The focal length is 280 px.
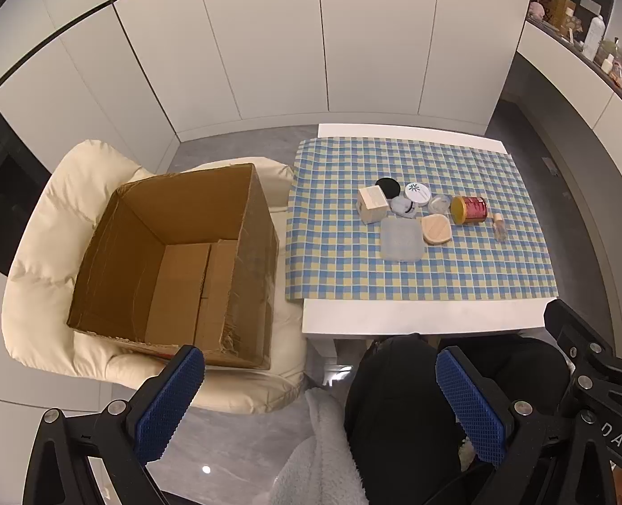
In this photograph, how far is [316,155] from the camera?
637 millimetres

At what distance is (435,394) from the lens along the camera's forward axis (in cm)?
29.6

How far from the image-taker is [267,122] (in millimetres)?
1385

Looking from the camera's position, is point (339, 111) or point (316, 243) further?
point (339, 111)

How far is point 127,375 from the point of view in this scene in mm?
372

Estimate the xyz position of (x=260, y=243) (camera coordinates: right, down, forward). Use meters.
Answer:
(-0.079, -0.014, 0.425)

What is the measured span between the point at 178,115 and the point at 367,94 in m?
1.026

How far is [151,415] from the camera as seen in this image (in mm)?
64

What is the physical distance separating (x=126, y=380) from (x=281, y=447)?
0.599 metres

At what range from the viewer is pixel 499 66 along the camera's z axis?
874mm

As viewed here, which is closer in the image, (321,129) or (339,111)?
(321,129)

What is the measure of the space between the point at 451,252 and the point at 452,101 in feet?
3.672

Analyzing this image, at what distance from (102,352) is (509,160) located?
1077mm

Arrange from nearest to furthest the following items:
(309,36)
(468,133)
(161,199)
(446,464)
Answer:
(446,464), (161,199), (309,36), (468,133)

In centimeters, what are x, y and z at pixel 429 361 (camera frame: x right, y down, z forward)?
(16.5, 15.0, 33.9)

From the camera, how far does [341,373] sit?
33.39 inches

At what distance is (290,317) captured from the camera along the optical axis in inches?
20.66
